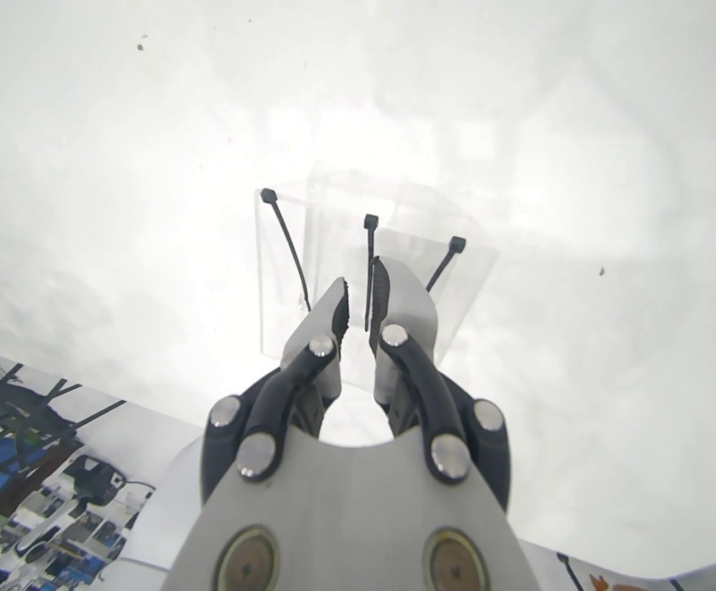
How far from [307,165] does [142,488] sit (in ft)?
16.36

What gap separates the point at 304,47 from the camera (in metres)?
0.10

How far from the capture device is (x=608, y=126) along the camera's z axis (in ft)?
0.31

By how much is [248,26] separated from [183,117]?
0.06m

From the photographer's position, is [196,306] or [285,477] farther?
[196,306]

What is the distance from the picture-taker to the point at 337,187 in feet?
0.43

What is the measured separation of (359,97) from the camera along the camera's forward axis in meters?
0.11

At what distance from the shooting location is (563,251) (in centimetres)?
12.1

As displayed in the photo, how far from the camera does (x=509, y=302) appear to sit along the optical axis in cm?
13.9

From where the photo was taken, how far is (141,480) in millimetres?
3332

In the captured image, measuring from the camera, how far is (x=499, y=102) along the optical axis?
0.325 ft

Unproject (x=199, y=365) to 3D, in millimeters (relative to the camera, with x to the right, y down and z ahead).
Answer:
(-160, 82, 245)

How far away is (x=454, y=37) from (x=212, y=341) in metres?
0.25

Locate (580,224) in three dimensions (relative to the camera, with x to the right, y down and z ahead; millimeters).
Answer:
(98, -26, 114)

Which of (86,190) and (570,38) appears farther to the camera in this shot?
(86,190)

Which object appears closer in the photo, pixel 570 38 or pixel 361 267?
pixel 570 38

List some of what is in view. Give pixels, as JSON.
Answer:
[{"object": "clear plastic stand", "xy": [281, 252]}, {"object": "outer ties", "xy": [444, 260]}]

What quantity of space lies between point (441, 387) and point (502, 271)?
87 millimetres
